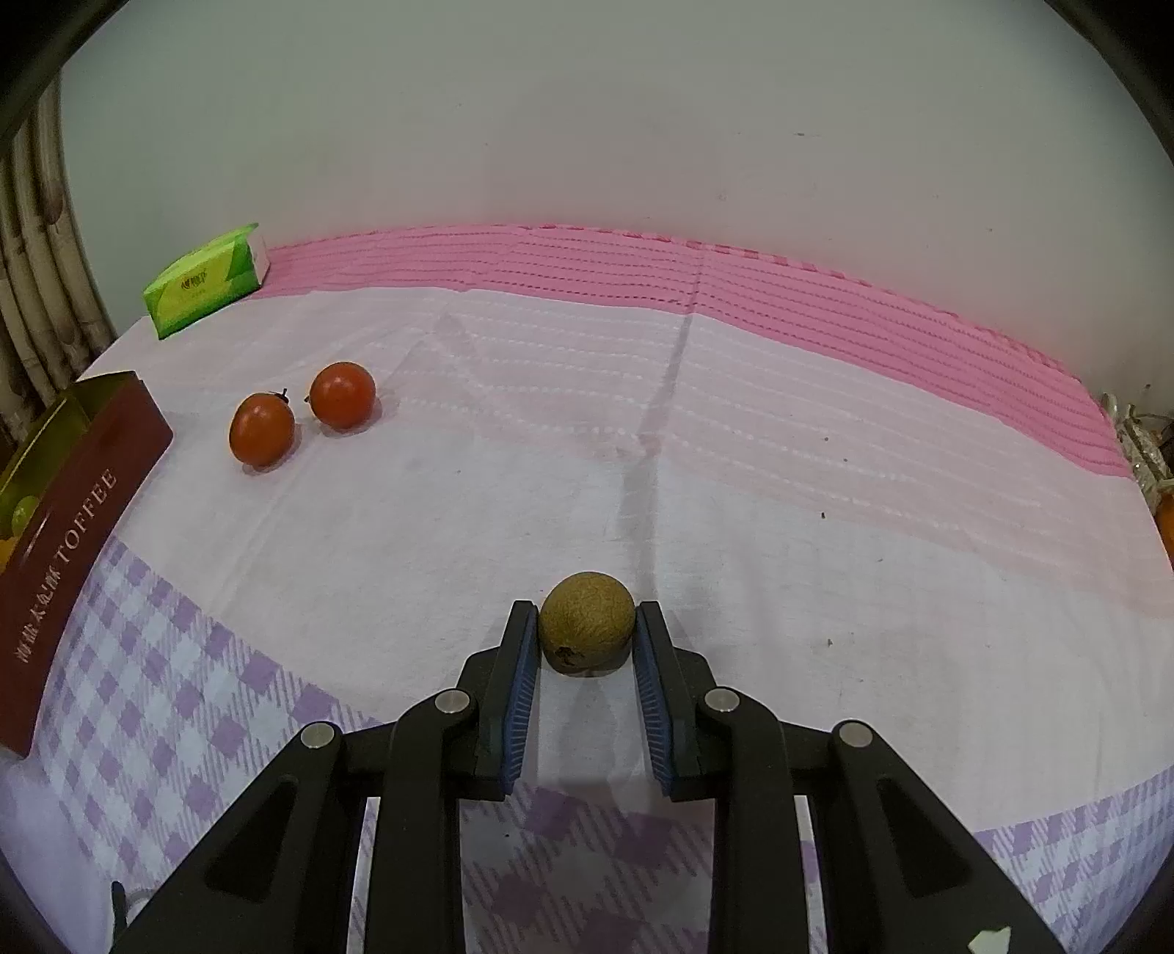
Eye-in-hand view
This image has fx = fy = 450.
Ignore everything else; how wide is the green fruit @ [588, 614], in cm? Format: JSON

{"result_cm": 2.4}

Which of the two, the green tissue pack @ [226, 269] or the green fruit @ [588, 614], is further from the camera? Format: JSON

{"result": "green tissue pack"}

